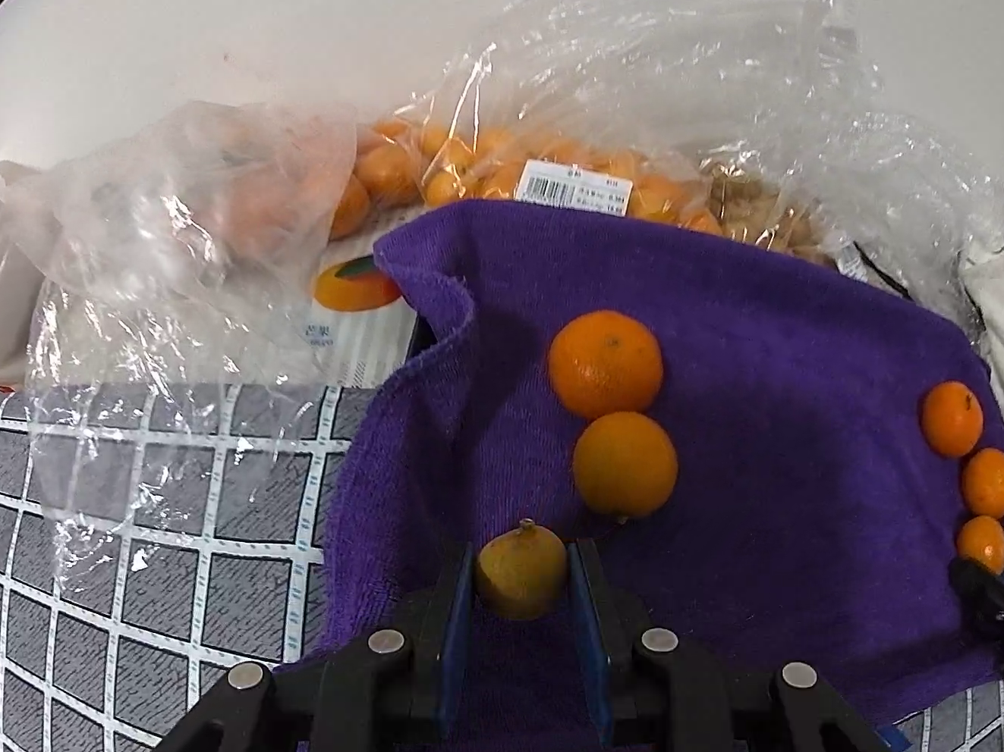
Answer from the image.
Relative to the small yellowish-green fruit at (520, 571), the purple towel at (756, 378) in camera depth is farther.
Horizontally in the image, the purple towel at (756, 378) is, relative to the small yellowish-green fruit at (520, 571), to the right.
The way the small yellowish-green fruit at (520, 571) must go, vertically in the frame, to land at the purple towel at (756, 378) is up.
